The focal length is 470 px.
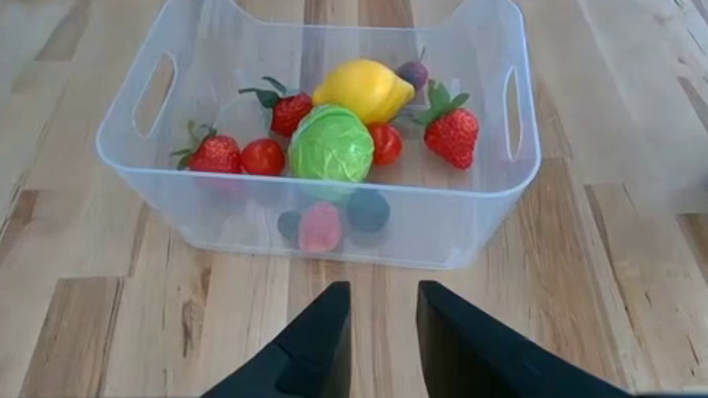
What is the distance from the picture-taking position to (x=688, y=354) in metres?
0.232

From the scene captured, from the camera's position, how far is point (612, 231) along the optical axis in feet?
0.897

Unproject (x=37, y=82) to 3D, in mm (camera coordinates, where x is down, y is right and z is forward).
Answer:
(-88, -241, 356)

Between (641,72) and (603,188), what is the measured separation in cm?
11.6

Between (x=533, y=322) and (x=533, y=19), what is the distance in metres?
0.255

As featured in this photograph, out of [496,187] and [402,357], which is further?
[496,187]

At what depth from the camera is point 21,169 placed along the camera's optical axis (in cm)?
30.8

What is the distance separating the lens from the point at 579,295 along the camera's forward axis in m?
0.251

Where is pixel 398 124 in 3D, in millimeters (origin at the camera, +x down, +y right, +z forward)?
(-49, 29, 322)

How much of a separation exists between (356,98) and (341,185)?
99 millimetres

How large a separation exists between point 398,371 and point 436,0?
306 millimetres

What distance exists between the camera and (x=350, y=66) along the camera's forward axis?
0.293m

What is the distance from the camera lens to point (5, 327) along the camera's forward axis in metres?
0.245

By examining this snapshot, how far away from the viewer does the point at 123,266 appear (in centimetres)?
26.6

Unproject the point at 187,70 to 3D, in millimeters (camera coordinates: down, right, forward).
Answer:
(-80, -104, 297)

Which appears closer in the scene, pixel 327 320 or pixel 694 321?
pixel 327 320

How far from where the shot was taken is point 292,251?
0.260 m

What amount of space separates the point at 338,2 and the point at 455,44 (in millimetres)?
136

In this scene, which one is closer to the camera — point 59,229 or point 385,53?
point 59,229

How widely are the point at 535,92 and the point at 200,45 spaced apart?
22.9 cm

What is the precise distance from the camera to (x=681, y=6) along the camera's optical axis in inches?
15.39

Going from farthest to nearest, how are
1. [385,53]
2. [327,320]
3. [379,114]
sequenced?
1. [385,53]
2. [379,114]
3. [327,320]

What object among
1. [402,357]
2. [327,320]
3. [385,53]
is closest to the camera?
[327,320]
